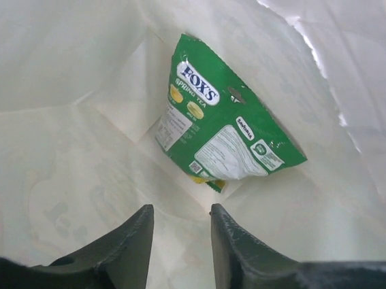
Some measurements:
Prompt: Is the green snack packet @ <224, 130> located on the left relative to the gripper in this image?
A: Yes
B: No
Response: B

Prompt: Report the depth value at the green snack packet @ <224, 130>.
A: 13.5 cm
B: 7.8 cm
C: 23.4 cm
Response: C

